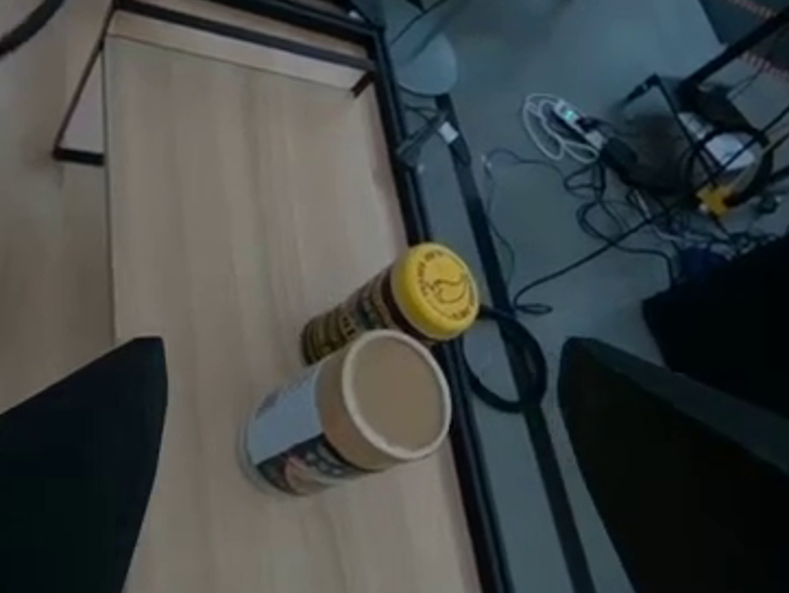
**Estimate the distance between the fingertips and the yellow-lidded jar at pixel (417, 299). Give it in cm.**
Approx. 24.9 cm.

